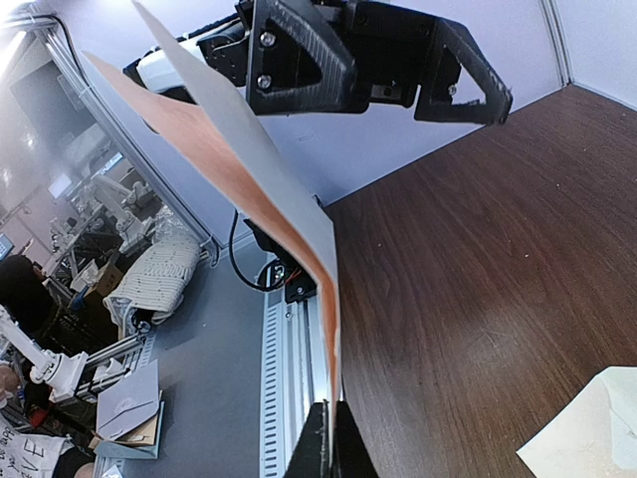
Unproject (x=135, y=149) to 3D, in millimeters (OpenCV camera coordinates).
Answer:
(-426, -198, 670)

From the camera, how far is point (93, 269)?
2.615 m

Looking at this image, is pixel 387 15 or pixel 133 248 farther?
pixel 133 248

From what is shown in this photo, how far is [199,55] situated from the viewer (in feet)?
0.911

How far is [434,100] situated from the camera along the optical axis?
17.9 cm

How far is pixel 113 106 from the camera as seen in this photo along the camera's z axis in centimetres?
61.0

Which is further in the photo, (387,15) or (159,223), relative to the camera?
(159,223)

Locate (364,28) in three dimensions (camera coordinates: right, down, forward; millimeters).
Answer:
(22, -110, 155)

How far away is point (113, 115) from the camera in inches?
24.45

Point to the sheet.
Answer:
(249,169)

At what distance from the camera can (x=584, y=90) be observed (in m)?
0.560

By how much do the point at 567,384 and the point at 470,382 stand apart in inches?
4.28

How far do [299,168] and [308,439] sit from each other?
2.287 ft

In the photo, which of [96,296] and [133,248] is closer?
[133,248]

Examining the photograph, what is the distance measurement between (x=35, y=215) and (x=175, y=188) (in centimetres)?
362.3

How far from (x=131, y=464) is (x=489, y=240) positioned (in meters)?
0.715

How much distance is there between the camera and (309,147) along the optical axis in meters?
0.709

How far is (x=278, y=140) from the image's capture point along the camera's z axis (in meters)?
0.699
